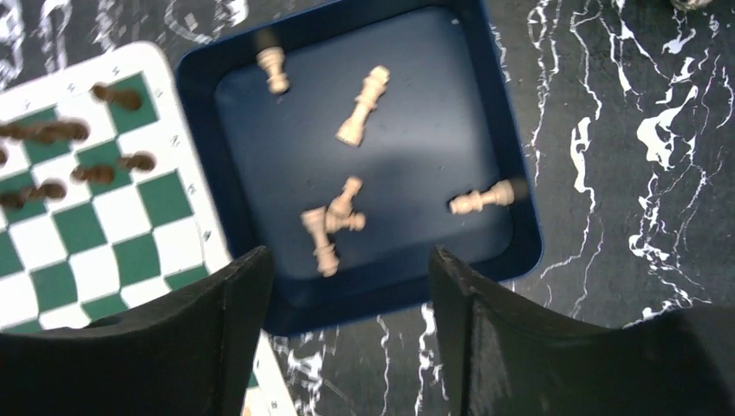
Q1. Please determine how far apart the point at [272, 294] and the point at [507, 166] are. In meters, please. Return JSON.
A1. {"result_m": 0.187}

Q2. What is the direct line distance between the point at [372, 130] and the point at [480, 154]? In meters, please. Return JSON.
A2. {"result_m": 0.079}

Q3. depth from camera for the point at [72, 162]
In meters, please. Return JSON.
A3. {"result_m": 0.282}

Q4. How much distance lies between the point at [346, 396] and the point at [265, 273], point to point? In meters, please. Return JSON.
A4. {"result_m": 0.201}

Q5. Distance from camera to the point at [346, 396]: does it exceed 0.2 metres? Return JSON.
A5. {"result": true}

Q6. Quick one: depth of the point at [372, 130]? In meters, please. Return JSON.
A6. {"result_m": 0.268}

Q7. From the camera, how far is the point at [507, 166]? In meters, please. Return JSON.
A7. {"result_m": 0.245}

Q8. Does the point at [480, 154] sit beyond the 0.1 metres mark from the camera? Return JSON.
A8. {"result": true}

